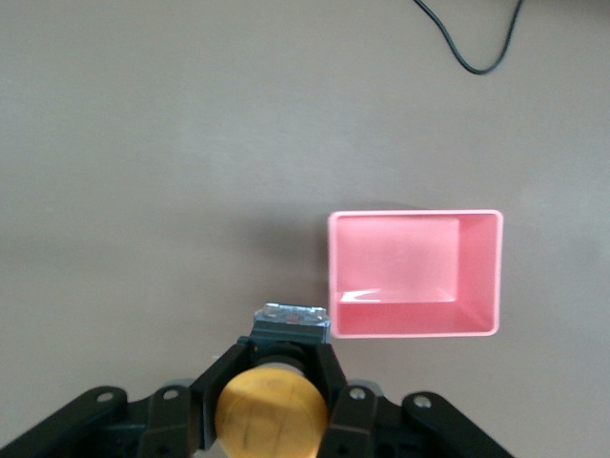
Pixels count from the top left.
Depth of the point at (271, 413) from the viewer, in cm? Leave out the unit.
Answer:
12
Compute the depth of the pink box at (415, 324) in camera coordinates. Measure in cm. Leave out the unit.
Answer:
34
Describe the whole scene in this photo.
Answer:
An open, empty pink rectangular container sits on a plain grey surface. Black gripper parts with a round yellow piece and a clear-tipped end reach in from the bottom edge. A thin dark cable loops into view at the top right.
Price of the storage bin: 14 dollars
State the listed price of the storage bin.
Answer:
The storage bin is listed at 14 dollars.
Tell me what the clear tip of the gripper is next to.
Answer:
The clear tip is next to the pink container.
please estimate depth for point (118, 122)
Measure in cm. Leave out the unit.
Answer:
37
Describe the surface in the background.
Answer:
It is a plain, smooth grey surface.
